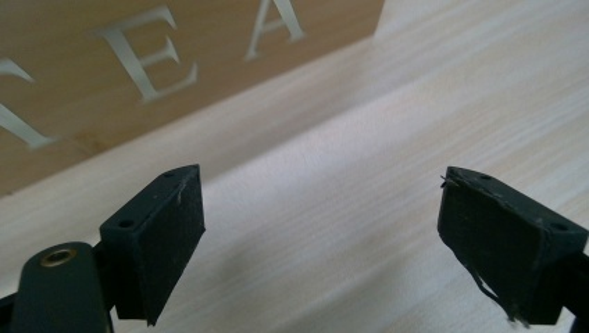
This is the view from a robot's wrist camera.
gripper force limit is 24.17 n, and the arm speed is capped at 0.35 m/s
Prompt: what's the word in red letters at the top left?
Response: the letters are whitish, not red

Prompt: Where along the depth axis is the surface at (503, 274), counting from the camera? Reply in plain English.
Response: It's about 71 mm away.

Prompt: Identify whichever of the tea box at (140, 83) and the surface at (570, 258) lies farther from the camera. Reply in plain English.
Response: The tea box at (140, 83), by depth.

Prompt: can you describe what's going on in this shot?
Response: two dark gripper fingers are spread open over a pale wood-grain surface, with nothing between them. at the top left there's part of a brown wooden-looking object with light letters on it, running out of the frame.

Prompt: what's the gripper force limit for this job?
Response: 24.17 n

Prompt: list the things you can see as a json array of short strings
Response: ["brown wooden-looking object with light letters", "left gripper finger", "right gripper finger", "pale wood-grain surface"]

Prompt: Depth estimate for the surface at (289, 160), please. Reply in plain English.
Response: Estimated at 136 mm.

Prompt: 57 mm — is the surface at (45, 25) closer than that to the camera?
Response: No.

